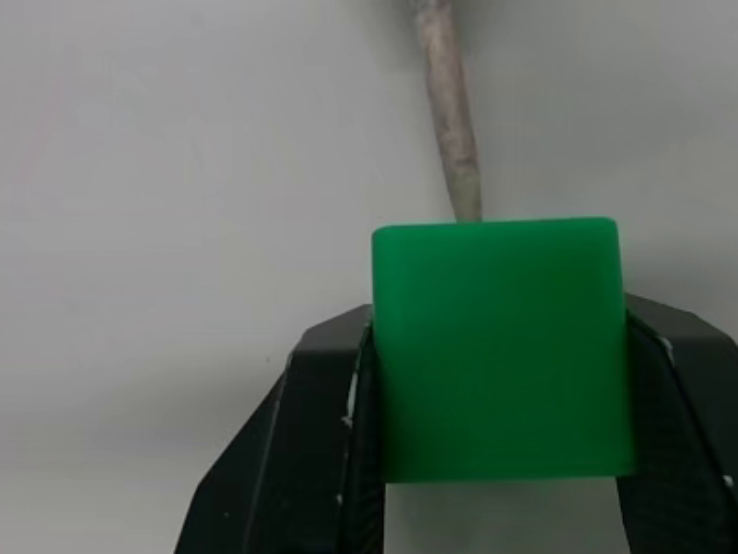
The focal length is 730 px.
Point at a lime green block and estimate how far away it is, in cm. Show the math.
Pixel: (498, 316)
Endpoints: (495, 222), (506, 477)
Span in pixels = sqrt((506 - 495)**2 + (477 - 222)**2) = 255 px
Physical span ~ 2.8 cm
Depth = focal length * physical span / span in pixels = 730 * 2.8 / 255 = 8.0 cm
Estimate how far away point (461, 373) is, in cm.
8.0
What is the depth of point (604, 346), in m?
0.080
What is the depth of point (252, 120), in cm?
11.8
